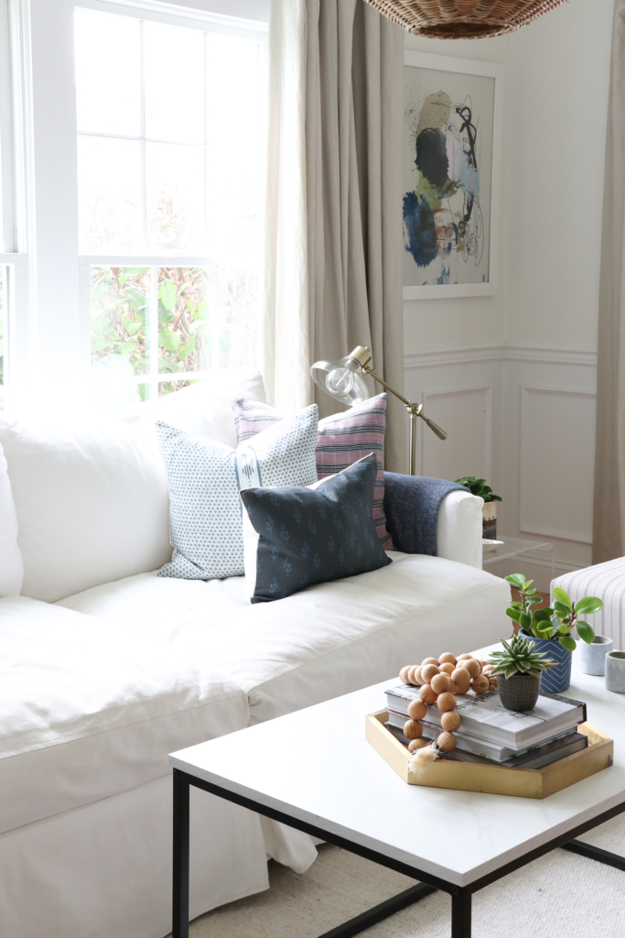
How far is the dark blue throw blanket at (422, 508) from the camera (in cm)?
282.6
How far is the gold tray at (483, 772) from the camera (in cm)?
136.2
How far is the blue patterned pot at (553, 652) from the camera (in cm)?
173.5
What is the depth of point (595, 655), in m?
1.83
